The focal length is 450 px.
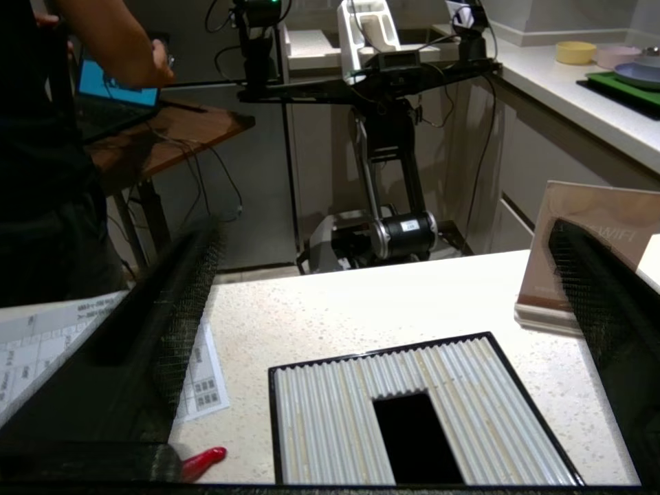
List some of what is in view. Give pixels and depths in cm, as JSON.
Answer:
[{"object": "black tissue box", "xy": [418, 413], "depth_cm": 21.6}]

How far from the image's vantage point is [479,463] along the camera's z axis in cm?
19.2

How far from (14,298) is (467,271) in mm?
612

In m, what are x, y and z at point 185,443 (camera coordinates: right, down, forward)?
(-0.119, 0.163, 0.372)

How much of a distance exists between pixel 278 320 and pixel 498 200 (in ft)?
4.114

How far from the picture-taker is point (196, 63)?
1.558 metres

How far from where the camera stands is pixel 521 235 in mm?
1388

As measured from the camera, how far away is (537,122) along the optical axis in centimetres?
122.4

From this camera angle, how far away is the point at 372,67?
120.8 centimetres

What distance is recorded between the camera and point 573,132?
107.2 cm

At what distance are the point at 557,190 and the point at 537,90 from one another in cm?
94.4

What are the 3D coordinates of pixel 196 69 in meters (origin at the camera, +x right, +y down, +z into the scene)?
(-0.457, -0.619, 1.568)

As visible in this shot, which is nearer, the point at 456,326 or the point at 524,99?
the point at 456,326

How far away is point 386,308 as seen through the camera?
48.5 cm

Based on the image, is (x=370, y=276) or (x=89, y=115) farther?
(x=89, y=115)

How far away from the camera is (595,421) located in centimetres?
36.5

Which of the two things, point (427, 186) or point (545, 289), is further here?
point (427, 186)

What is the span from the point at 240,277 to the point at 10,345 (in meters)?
1.510
